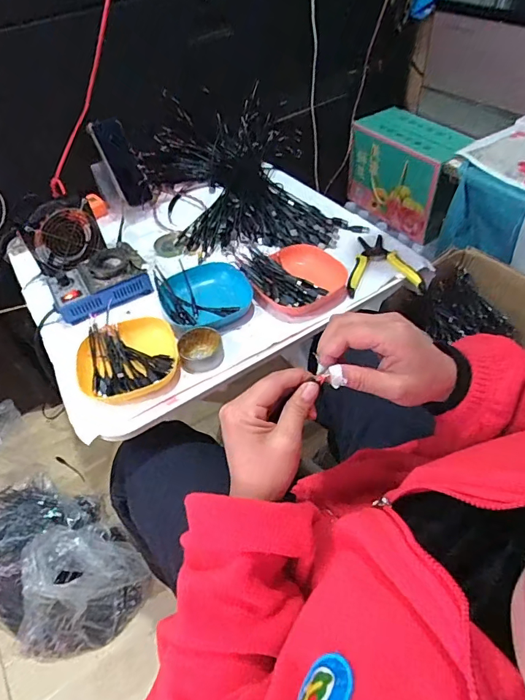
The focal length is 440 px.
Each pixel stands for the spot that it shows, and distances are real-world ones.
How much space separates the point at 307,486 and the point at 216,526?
0.576 ft

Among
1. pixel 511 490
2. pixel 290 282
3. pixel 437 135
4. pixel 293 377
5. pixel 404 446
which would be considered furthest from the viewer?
pixel 437 135

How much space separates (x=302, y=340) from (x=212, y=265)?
0.210 m

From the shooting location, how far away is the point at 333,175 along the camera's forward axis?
1.312 meters

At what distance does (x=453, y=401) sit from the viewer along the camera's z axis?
40.4 cm

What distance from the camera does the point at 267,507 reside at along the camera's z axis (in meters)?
0.331

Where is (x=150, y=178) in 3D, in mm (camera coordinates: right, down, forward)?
(-236, -361, 927)

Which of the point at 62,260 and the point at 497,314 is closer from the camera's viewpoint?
the point at 62,260

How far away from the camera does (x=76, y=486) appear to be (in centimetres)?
104.6

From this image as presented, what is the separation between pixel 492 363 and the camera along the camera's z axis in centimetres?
39.6

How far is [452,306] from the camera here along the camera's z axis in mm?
874

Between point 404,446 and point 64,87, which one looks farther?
point 64,87

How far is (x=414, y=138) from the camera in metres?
1.151

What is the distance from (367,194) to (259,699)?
4.141ft

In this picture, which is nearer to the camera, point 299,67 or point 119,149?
point 119,149

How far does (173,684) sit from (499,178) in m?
0.940

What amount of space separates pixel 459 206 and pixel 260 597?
0.882 metres

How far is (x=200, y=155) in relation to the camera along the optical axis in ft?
3.197

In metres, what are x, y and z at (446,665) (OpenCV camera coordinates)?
(0.085, 0.146, 0.203)

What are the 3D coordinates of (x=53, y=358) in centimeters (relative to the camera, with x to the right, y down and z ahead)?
(-31.7, 1.3, 66.7)

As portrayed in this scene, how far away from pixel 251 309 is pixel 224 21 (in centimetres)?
68.0

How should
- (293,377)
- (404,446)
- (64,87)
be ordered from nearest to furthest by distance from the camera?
(293,377), (404,446), (64,87)

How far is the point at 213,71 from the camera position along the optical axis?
101.1 cm
